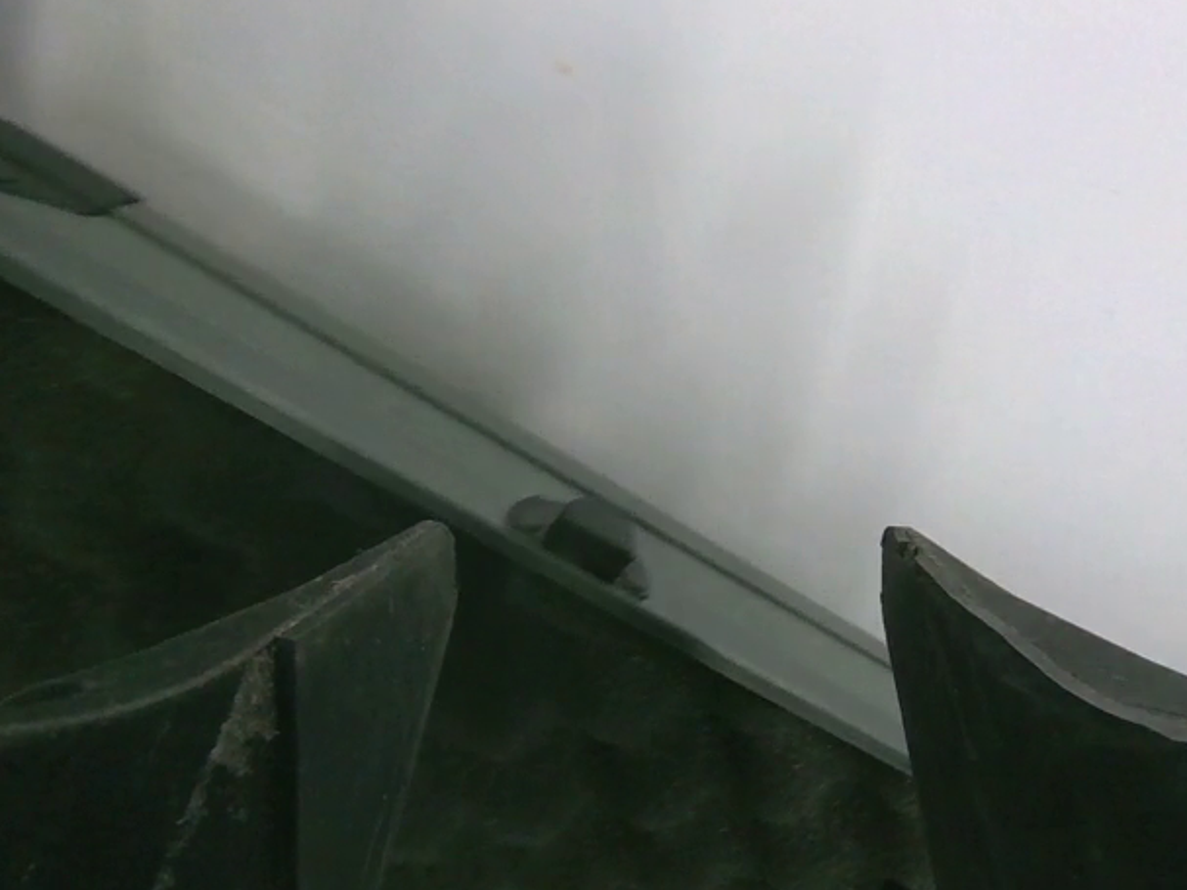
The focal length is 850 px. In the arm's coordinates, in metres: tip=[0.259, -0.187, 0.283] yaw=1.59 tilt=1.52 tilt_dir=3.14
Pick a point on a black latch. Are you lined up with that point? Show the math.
Black latch: at (579, 529)
Going straight down, the gripper lands at: (539, 651)
Offset right in the image ≈ -0.007 m, ignoring height (the point only appears right of the landing spot because of the viewpoint)
Offset up in the image ≈ 0.012 m
Image right, in the arm's axes = (cos(yaw), sin(yaw)) = (cos(1.59), sin(1.59)) = (-0.019, 1.000)
Image up, in the arm's axes = (-sin(yaw), cos(yaw)) = (-1.000, -0.019)
Move = offset right × image right + offset up × image up = -0.007 × (-0.019, 1.000) + 0.012 × (-1.000, -0.019) = (-0.012, -0.007) m
Target = tip + move = (0.259, -0.187) + (-0.012, -0.007) = (0.247, -0.194) m
Distance to move = √((-0.012)² + (-0.007)²) = 0.014 m
Lined up (within 0.02 m)? 0.014 < 0.02, so yes
